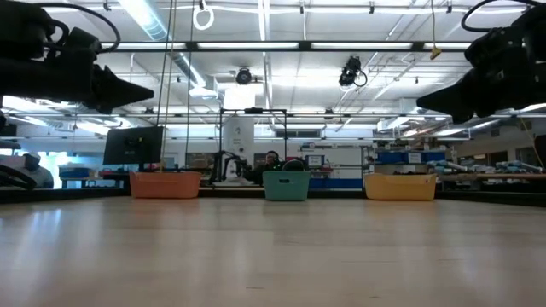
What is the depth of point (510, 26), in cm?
37.0
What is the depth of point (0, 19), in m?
0.389
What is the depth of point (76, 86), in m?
0.357
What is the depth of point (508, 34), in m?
0.369
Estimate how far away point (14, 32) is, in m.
0.390
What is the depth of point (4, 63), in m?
0.384
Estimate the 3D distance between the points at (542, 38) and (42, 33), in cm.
71.8
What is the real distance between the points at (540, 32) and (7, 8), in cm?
74.2
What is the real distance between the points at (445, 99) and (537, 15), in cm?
16.0
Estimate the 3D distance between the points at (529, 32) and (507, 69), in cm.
14.0
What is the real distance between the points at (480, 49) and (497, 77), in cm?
7.6
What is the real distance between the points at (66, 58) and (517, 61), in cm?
59.2
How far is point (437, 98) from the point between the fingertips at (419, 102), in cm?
2.5
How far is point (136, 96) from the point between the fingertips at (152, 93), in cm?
2.7
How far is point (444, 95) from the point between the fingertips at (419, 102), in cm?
3.5
